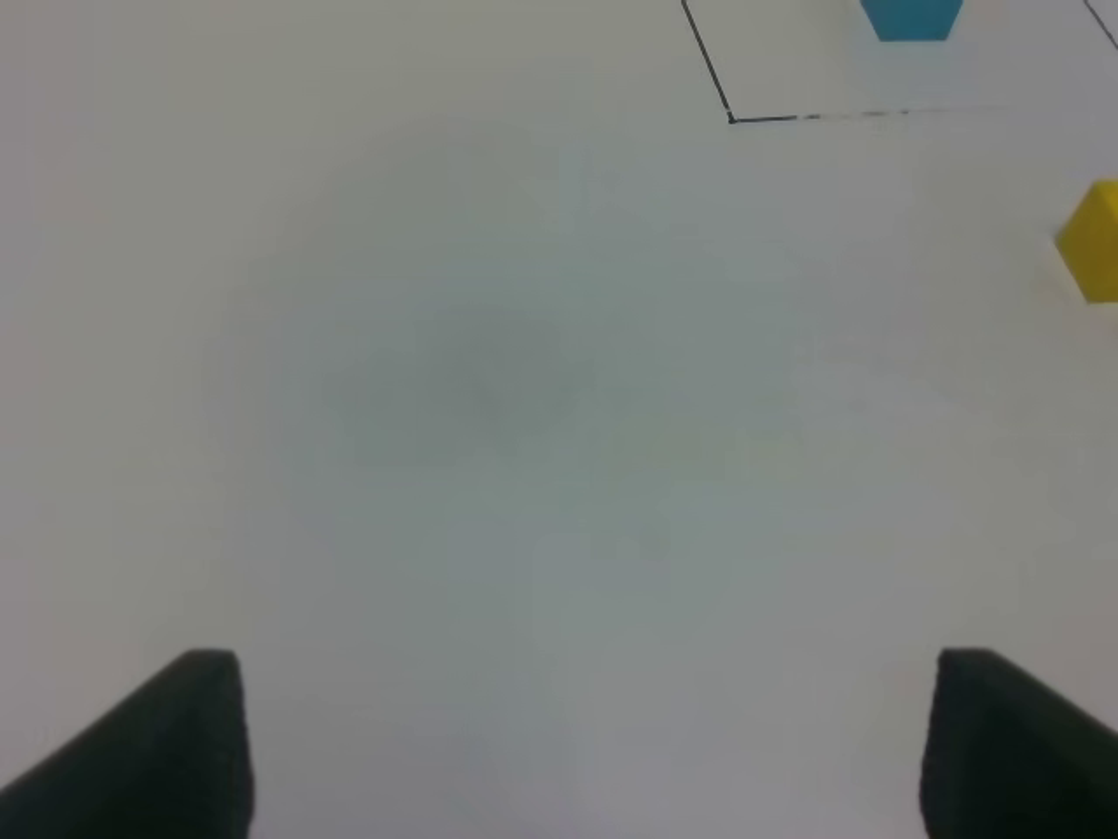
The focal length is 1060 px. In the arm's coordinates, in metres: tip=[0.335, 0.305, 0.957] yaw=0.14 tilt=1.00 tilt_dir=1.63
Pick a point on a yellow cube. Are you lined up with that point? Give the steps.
Yellow cube: at (1092, 242)
Spot straight below the gripper: below the image
Offset right in the image ≈ 0.254 m
Offset up in the image ≈ 0.281 m
Image right, in the arm's axes = (cos(yaw), sin(yaw)) = (cos(0.14), sin(0.14)) = (0.990, 0.140)
Image up, in the arm's axes = (-sin(yaw), cos(yaw)) = (-0.140, 0.990)
Move = offset right × image right + offset up × image up = 0.254 × (0.990, 0.140) + 0.281 × (-0.140, 0.990) = (0.212, 0.314) m
Goal = tip + move = (0.335, 0.305) + (0.212, 0.314) = (0.547, 0.619) m
Length of the move = √(0.212² + 0.314²) = 0.379 m
Lined up (within 0.02 m)? 0.379 ≥ 0.02, so no
